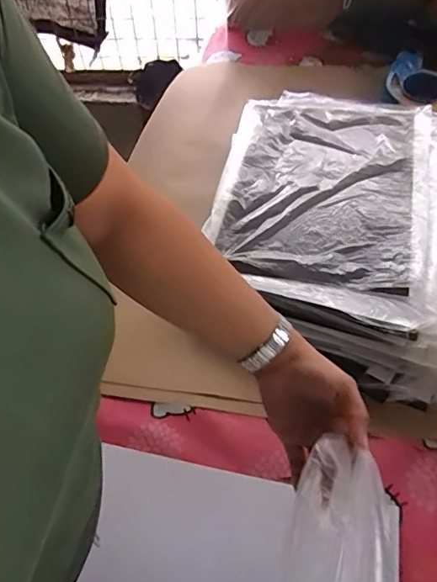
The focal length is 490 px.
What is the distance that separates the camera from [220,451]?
22.59 inches

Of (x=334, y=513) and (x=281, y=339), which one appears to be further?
(x=281, y=339)

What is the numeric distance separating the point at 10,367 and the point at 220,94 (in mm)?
889

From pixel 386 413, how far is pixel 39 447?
0.471m

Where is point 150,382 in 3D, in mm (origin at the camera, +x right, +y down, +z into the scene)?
(-88, 117, 631)

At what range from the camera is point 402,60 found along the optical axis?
0.914m

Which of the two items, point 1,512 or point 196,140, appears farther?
point 196,140

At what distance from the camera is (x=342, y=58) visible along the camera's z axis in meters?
1.081

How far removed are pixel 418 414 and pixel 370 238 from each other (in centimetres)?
22.5

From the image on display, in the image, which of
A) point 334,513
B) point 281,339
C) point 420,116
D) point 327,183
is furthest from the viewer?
point 420,116

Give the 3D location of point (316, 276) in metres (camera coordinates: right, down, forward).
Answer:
(0.121, -0.019, 0.631)

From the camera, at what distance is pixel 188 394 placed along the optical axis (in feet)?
2.028

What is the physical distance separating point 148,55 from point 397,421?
111.9cm

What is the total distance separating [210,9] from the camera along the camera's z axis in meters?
1.157

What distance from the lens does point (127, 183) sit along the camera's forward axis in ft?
1.318

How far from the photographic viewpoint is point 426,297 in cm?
60.1

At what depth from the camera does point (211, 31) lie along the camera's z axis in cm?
121.1

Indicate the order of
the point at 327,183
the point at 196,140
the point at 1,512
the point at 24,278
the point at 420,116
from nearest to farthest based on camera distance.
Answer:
the point at 1,512
the point at 24,278
the point at 327,183
the point at 420,116
the point at 196,140

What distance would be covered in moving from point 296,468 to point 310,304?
8.09 inches

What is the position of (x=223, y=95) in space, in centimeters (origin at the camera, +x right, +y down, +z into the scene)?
(0.9, -38.9, 98.2)

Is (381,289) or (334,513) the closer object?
(334,513)

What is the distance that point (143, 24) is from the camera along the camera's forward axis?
4.072ft

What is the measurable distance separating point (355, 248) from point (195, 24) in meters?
0.842
